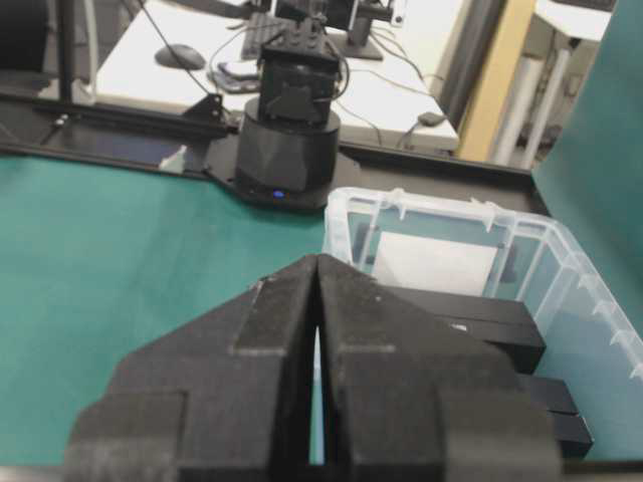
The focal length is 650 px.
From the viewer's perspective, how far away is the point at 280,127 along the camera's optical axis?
2.475ft

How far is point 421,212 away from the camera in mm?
508

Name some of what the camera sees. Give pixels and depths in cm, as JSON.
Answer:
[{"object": "case", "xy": [578, 272], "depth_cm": 46.1}]

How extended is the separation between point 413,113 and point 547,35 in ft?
4.672

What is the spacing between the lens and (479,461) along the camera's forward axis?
78mm

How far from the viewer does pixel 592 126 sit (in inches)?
31.21

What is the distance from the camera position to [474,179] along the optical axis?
0.937 meters

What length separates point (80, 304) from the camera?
56.9 centimetres

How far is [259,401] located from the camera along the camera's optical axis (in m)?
0.083

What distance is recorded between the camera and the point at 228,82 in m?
1.151

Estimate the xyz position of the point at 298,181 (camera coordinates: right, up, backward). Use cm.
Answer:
(-2.2, 8.1, -77.4)

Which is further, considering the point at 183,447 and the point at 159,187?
the point at 159,187

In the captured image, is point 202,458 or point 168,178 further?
point 168,178

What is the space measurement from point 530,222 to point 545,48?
83.35 inches

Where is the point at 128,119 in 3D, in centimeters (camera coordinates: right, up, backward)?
(-26.1, 17.9, -89.9)

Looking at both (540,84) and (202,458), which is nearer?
(202,458)

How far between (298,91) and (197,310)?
29.5 centimetres

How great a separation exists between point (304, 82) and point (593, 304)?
1.413 ft
